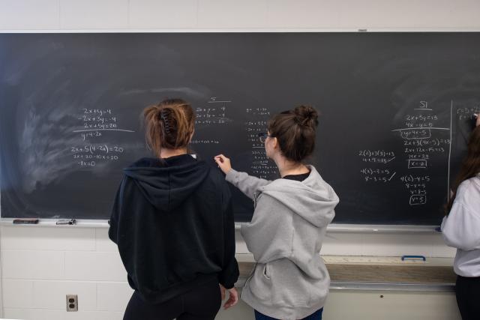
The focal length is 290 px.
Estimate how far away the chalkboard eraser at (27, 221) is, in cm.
202.3
